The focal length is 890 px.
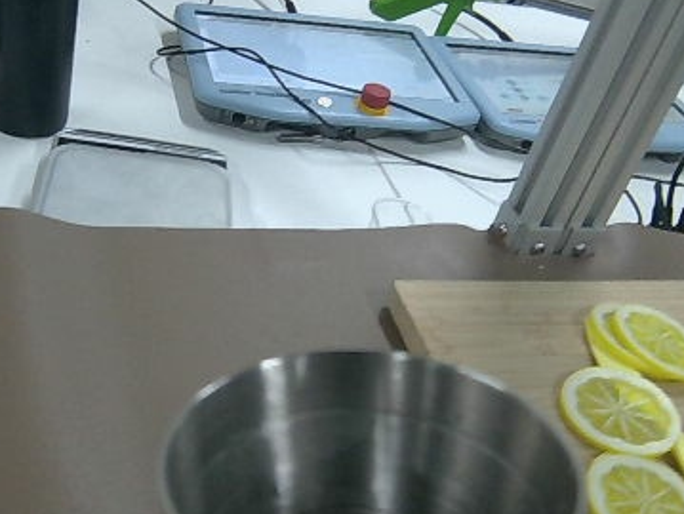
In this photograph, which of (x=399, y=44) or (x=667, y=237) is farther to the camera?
(x=399, y=44)

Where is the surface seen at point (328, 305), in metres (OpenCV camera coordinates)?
(-0.008, 0.027, 0.502)

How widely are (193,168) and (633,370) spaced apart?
14.59 inches

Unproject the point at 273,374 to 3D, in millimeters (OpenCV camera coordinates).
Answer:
(-19, 32, 239)

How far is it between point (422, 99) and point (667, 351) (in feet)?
1.541

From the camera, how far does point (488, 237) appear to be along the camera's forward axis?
59.3 centimetres

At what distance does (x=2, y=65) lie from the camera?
0.699 m

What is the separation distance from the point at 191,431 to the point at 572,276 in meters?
0.402

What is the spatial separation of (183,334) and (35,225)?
0.352 ft

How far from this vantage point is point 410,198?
2.689 ft

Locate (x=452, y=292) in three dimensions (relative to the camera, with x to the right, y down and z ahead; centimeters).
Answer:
(6.3, 2.0, 51.1)

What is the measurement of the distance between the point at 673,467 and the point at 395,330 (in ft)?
0.506

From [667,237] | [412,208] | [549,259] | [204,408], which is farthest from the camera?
[412,208]

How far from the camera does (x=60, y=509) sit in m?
0.354

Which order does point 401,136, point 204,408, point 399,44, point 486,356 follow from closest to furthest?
point 204,408 < point 486,356 < point 401,136 < point 399,44

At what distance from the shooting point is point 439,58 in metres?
1.007

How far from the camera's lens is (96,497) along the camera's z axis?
36.3cm

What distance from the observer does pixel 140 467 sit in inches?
15.00

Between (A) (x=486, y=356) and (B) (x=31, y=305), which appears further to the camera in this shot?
(A) (x=486, y=356)

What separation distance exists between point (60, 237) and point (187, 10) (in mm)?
534

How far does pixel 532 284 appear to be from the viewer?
54.0 centimetres

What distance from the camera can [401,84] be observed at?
0.935 metres

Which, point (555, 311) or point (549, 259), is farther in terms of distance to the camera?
point (549, 259)
